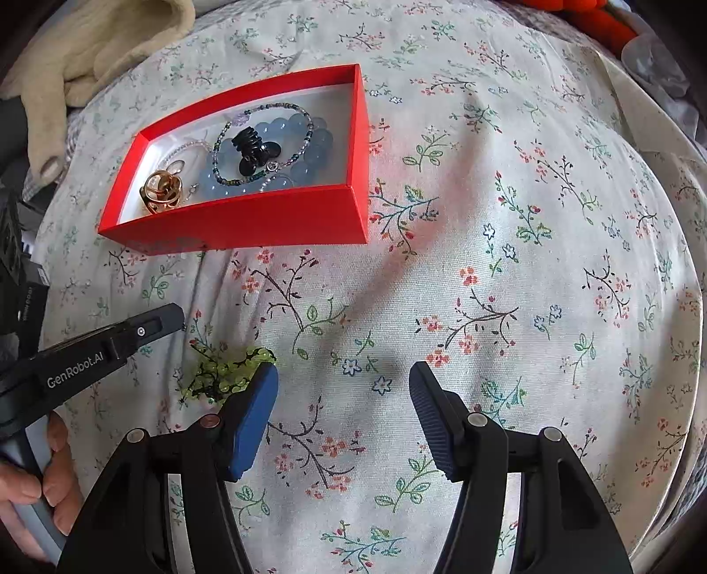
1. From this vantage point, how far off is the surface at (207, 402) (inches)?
5.8
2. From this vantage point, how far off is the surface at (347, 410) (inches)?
5.3
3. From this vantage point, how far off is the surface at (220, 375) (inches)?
5.8
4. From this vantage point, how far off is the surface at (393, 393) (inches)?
5.3
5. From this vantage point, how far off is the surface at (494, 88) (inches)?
6.6
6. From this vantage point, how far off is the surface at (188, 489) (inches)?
1.8
